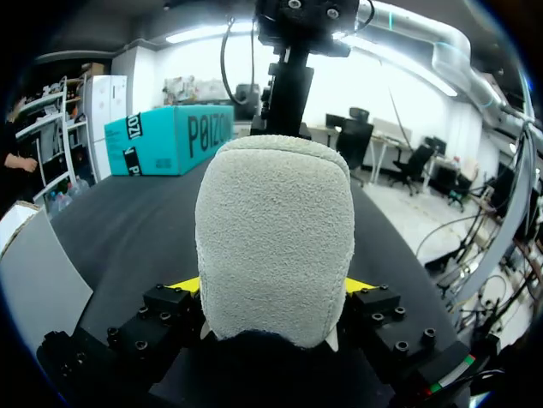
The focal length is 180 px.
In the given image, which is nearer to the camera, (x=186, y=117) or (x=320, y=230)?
(x=320, y=230)

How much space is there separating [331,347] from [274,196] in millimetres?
72

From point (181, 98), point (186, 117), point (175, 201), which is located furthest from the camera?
point (181, 98)

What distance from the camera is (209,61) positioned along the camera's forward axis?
7.703 ft

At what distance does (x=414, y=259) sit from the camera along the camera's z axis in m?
0.17

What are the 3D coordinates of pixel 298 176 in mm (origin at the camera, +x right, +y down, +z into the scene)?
(9, -10, 61)

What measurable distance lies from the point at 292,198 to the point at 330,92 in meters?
3.35

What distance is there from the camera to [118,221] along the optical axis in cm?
20.3

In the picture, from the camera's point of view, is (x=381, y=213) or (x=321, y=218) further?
(x=381, y=213)

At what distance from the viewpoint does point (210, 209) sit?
63 millimetres

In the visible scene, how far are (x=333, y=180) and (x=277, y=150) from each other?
0.076 ft

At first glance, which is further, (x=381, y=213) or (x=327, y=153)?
(x=381, y=213)

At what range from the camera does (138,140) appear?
1.066 ft

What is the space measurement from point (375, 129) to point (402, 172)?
3.330 feet

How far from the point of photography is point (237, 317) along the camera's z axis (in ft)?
0.19

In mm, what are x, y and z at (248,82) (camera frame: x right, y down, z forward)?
(-383, -2027, 2518)

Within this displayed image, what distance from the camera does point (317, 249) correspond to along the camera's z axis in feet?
0.20

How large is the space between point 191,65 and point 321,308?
148.89 inches

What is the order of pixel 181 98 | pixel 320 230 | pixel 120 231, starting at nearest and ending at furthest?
pixel 320 230 < pixel 120 231 < pixel 181 98

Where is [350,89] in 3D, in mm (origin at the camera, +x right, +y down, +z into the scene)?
(1403, -2061, 2542)

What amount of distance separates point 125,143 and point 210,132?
0.815 ft

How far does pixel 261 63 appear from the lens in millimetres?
2359

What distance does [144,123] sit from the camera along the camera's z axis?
30.6 cm
